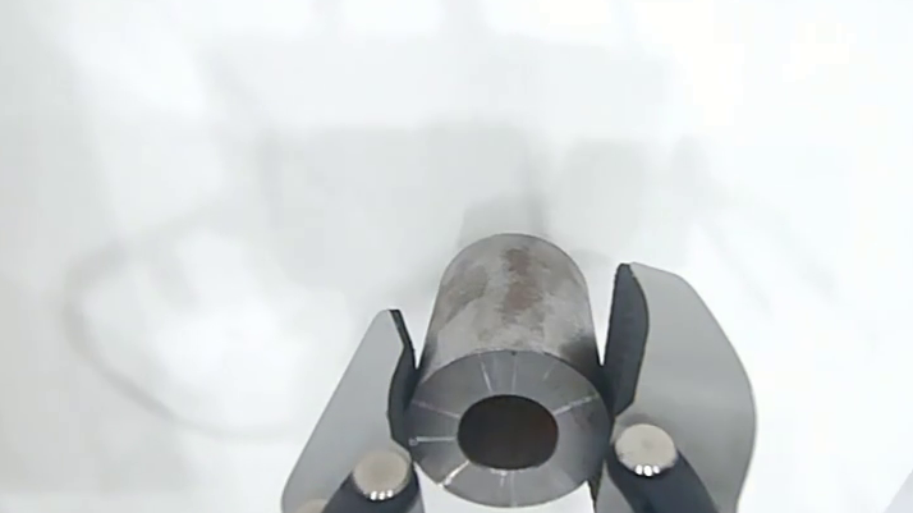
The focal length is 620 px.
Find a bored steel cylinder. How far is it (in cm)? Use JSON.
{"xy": [507, 417], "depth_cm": 11.1}
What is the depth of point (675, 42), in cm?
12.6
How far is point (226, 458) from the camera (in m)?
0.199
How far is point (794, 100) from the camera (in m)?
0.132
